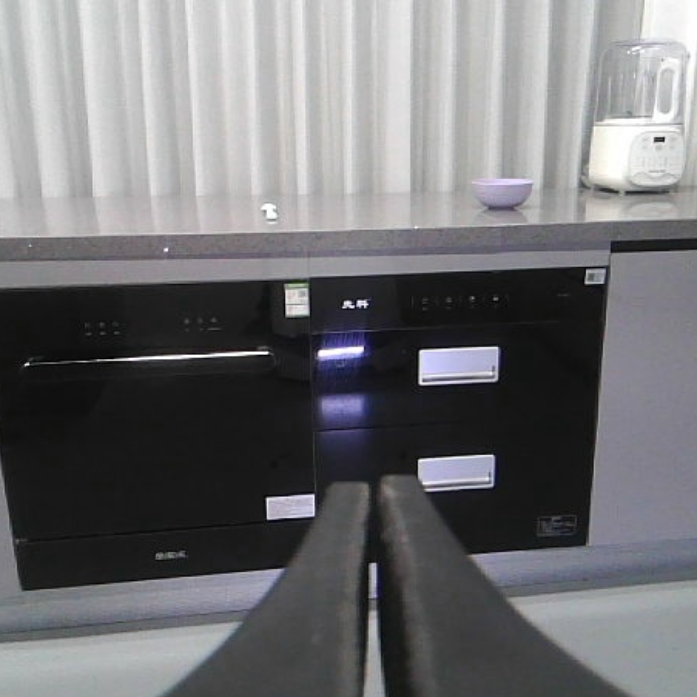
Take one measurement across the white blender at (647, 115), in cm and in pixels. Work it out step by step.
Real span ≈ 22.4 cm
Endpoints: (594, 110), (683, 120)
Span in pixels = √((683 - 594)² + (120 - 110)²) = 90 px
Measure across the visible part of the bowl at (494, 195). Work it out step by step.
Real span ≈ 11.2 cm
Endpoints: (475, 195), (529, 195)
Span in pixels = 529 - 475 = 54 px
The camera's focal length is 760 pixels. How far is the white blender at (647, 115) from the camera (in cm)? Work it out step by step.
Depth = focal length × real span / span in pixels = 760 × 22.4 / 90 = 189.2 cm
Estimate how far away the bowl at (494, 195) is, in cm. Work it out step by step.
Depth = focal length × real span / span in pixels = 760 × 11.2 / 54 = 157.6 cm
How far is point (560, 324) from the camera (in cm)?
151.1
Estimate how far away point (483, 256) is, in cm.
144.7
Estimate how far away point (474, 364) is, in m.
1.513
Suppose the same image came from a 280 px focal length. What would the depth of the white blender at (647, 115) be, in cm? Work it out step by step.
Depth = focal length × real span / span in pixels = 280 × 22.4 / 90 = 69.7 cm
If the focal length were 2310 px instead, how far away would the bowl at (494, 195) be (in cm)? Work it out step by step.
Depth = focal length × real span / span in pixels = 2310 × 11.2 / 54 = 479.1 cm
